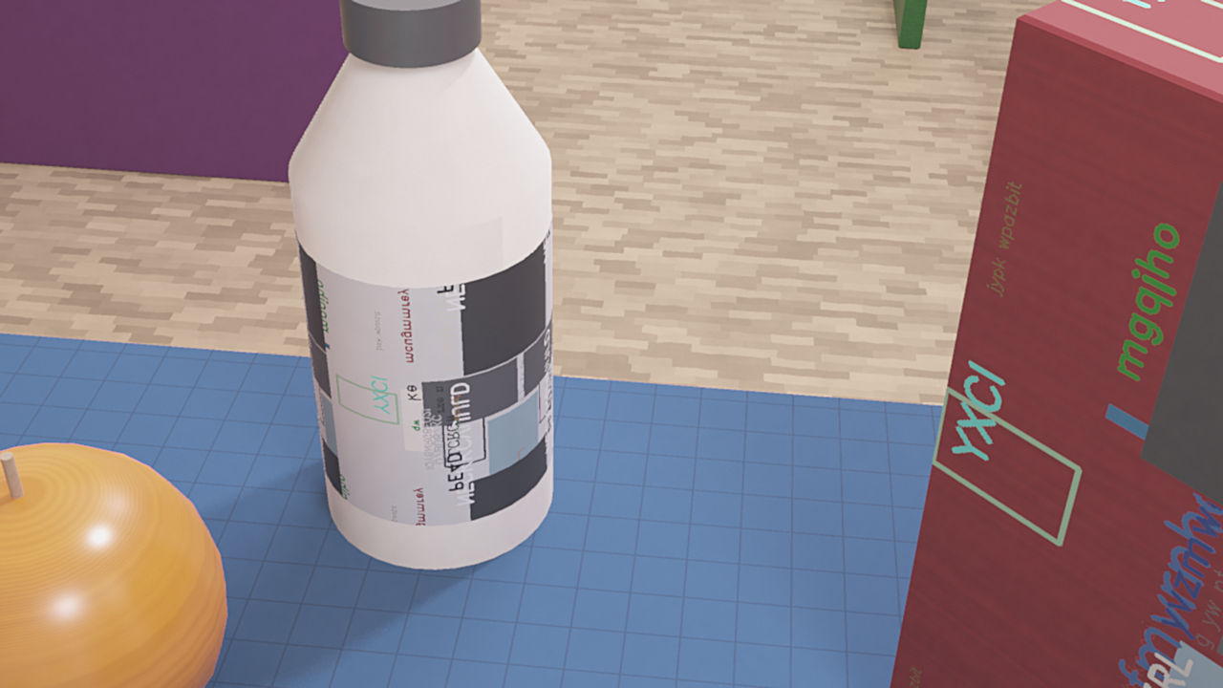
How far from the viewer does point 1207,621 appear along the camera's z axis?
0.857 ft

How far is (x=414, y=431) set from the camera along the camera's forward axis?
0.36 meters

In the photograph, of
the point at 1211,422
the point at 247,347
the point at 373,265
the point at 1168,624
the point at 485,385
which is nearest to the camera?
the point at 1211,422

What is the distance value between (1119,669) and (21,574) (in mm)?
208

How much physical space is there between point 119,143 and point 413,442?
1561 millimetres

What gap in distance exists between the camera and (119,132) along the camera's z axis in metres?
1.80

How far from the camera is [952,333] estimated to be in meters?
1.60

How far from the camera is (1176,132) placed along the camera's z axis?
22.9 cm

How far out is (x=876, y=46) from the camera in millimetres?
2150

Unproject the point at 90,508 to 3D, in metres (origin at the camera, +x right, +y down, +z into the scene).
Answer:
(-0.105, 0.033, 0.307)

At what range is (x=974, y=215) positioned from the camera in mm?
1789

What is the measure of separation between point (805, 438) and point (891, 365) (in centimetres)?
114.4

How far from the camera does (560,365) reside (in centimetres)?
154.1

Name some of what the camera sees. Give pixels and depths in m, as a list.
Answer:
- bottle (427, 290): 0.336 m

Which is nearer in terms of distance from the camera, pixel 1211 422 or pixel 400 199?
pixel 1211 422

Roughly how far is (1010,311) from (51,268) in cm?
155.4

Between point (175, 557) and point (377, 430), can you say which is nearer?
point (175, 557)

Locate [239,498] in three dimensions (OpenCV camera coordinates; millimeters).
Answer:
(-99, 41, 407)
